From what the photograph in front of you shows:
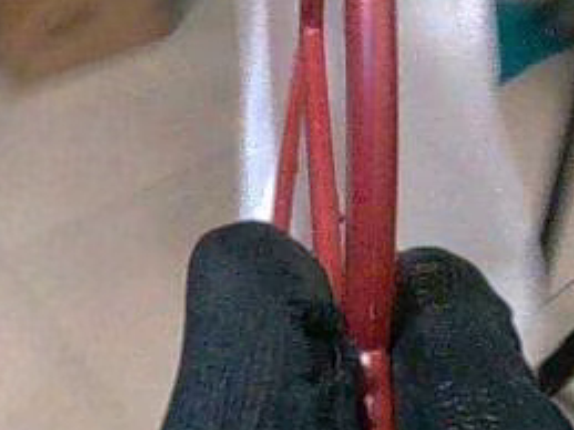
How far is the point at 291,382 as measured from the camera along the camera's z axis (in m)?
0.068

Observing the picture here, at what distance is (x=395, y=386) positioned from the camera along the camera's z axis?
7.7 centimetres

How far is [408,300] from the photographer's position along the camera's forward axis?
0.084 meters

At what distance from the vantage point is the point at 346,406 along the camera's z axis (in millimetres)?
68

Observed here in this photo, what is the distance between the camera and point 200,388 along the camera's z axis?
69 millimetres

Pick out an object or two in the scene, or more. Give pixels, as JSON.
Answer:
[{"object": "thin red hanger", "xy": [364, 7]}]

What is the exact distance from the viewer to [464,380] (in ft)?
0.236

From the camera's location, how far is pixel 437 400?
7.0 centimetres
